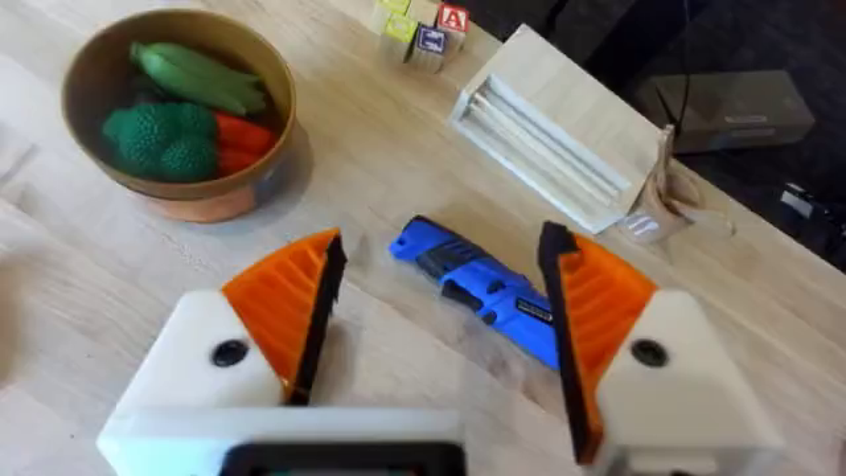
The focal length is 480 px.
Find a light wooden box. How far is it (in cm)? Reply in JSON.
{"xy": [555, 126], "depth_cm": 48.2}
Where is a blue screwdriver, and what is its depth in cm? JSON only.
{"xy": [483, 287], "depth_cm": 40.8}
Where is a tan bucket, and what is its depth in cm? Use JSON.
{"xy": [198, 198], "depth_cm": 32.9}
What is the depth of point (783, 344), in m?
0.509
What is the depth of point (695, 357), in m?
0.116
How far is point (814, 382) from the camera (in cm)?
50.0
